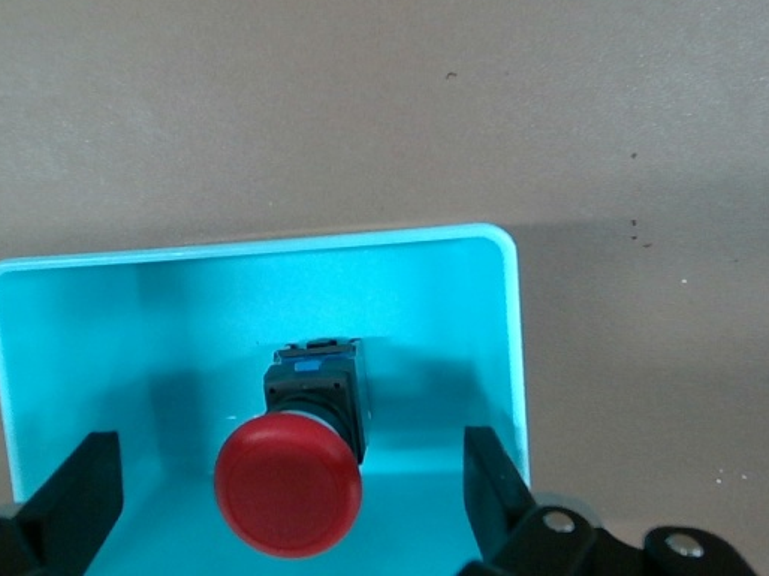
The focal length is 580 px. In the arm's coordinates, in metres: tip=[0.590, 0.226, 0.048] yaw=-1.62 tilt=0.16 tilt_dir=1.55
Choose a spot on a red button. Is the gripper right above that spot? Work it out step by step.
Red button: pixel (286, 472)
Going straight down, the gripper lands at: (295, 442)
Offset right in the picture ~ 0.004 m
Offset up in the picture ~ 0.005 m (as if seen from straight overhead; perspective puts the point's pixel below the landing spot)
Picture right, in the arm's axes = (cos(yaw), sin(yaw)) = (cos(-1.62), sin(-1.62)) = (-0.049, -0.999)
Picture up, in the arm's axes = (-sin(yaw), cos(yaw)) = (0.999, -0.049)
Move = offset right * picture right + offset up * picture up = 0.004 * (-0.049, -0.999) + 0.005 * (0.999, -0.049) = (0.005, -0.004) m
Target = tip + move = (0.590, 0.226) + (0.005, -0.004) = (0.595, 0.222) m
Distance to move = sqrt(0.005**2 + (-0.004)**2) = 0.006 m
Lined up (within 0.02 m)? 0.006 < 0.02, so yes
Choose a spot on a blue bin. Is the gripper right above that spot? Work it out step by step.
Blue bin: pixel (150, 344)
Going straight down, the gripper lands at: (295, 442)
Offset right in the picture ~ -0.068 m
Offset up in the picture ~ 0.012 m
Picture right, in the arm's axes = (cos(yaw), sin(yaw)) = (cos(-1.62), sin(-1.62)) = (-0.049, -0.999)
Picture up, in the arm's axes = (-sin(yaw), cos(yaw)) = (0.999, -0.049)
Move = offset right * picture right + offset up * picture up = -0.068 * (-0.049, -0.999) + 0.012 * (0.999, -0.049) = (0.015, 0.067) m
Target = tip + move = (0.590, 0.226) + (0.015, 0.067) = (0.605, 0.293) m
Distance to move = sqrt(0.015**2 + 0.067**2) = 0.069 m
Lined up (within 0.02 m)? 0.069 >= 0.02, so no
